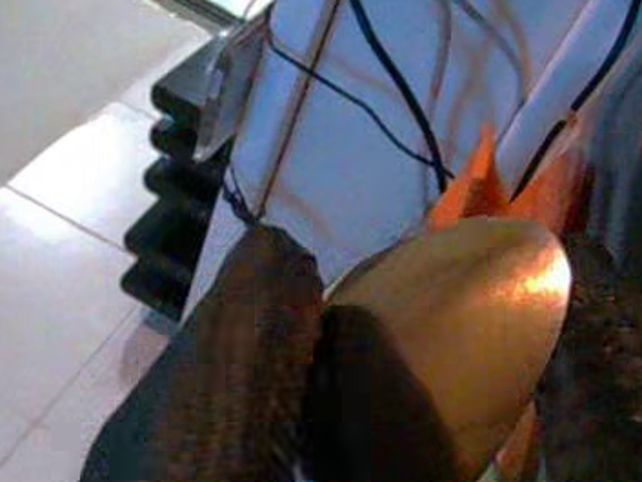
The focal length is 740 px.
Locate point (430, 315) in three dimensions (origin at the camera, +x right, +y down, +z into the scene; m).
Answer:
(0.013, 0.009, 0.085)

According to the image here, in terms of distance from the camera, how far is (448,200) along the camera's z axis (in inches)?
18.71

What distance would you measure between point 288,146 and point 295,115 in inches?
1.49

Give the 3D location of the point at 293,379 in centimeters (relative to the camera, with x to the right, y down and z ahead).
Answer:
(-0.3, 1.4, 7.3)

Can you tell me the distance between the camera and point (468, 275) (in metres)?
0.087

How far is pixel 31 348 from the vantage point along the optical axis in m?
0.990

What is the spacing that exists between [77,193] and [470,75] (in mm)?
806

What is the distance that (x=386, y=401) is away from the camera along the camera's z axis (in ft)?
0.276

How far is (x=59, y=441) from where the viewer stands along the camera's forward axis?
91.9 cm

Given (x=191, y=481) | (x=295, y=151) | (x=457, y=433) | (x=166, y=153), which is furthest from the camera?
(x=166, y=153)

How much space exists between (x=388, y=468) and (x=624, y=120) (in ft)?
1.180

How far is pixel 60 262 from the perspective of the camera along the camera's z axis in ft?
3.549

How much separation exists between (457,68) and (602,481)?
499 mm

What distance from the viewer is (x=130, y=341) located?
3.356ft

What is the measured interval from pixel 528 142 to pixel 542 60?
63mm

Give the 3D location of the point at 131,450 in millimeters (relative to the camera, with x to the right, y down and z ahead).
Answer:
(-16, 18, 65)

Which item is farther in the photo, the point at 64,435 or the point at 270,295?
the point at 64,435

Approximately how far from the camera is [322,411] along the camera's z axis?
87mm

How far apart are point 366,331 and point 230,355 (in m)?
0.022

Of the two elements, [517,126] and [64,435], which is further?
[64,435]

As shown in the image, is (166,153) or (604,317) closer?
(604,317)

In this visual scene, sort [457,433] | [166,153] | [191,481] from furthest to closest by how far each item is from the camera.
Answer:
[166,153]
[457,433]
[191,481]

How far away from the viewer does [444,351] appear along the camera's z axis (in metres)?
0.083
